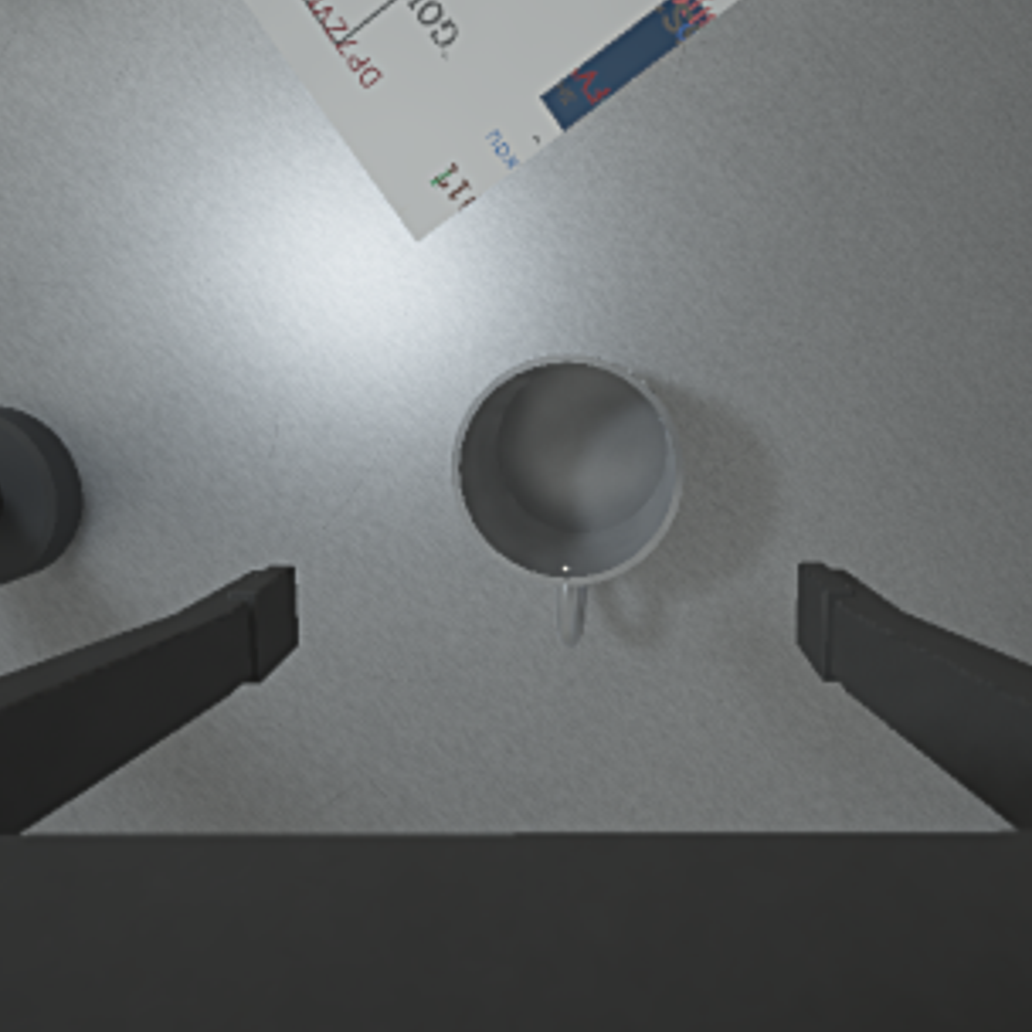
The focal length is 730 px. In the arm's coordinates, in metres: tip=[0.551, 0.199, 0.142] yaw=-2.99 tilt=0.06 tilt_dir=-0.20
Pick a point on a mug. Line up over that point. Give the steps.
Mug: at (568, 476)
Spot straight below the gripper: (595, 473)
Offset right in the picture ≈ -0.012 m
Offset up in the picture ≈ -0.002 m
Picture right, in the arm's axes = (cos(yaw), sin(yaw)) = (cos(-2.99), sin(-2.99)) = (-0.989, -0.151)
Picture up, in the arm's axes = (-sin(yaw), cos(yaw)) = (0.151, -0.989)
Move = offset right × picture right + offset up × picture up = -0.012 × (-0.989, -0.151) + (-0.002) × (0.151, -0.989) = (0.012, 0.004) m
New position = tip + move = (0.551, 0.199) + (0.012, 0.004) = (0.563, 0.203) m
Distance to move = √(0.012² + 0.004²) = 0.013 m
Lined up before moving (within 0.02 m)? 0.013 < 0.02, so yes
